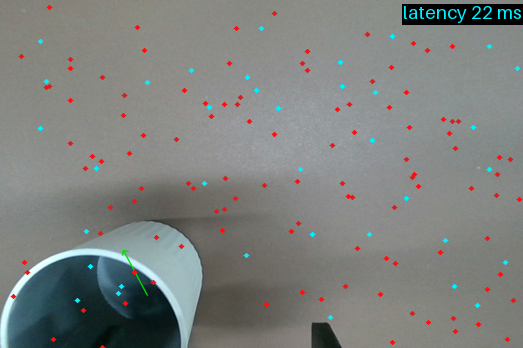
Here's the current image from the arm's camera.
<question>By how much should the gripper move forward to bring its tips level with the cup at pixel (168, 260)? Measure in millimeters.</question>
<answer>20 millimetres</answer>
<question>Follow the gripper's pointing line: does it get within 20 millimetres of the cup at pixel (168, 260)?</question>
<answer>Nope</answer>
